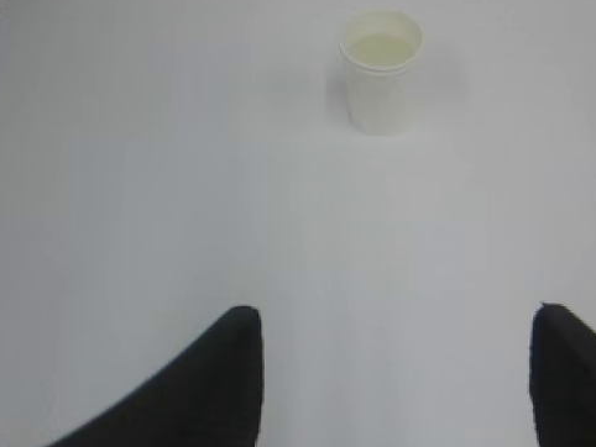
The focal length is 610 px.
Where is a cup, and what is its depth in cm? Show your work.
Location: (381, 43)
Edges: (382, 11), (382, 135)
Apparent span = 135 - 11 = 124 px
Physical span ≈ 10.1 cm
Depth = focal length × physical span / apparent span = 610 × 10.1 / 124 = 49.7 cm
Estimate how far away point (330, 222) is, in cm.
46.3
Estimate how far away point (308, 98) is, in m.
0.550
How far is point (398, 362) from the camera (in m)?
0.393
